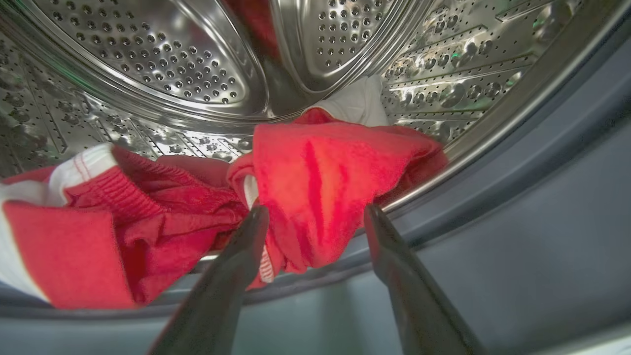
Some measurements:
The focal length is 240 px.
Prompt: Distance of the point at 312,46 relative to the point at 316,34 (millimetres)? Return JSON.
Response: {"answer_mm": 16}

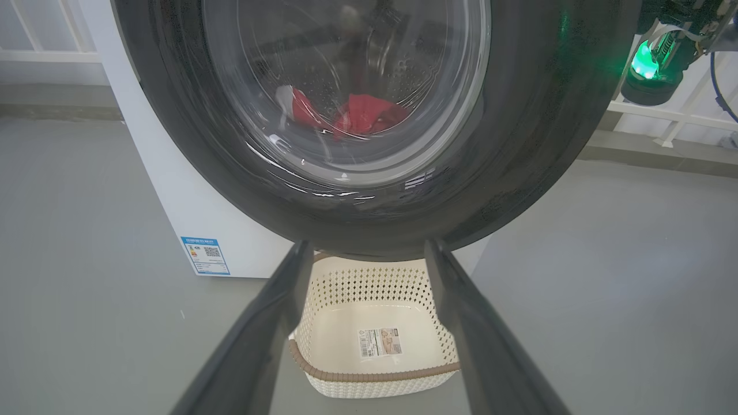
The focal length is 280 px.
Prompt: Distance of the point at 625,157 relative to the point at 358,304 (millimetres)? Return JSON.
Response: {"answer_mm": 1478}

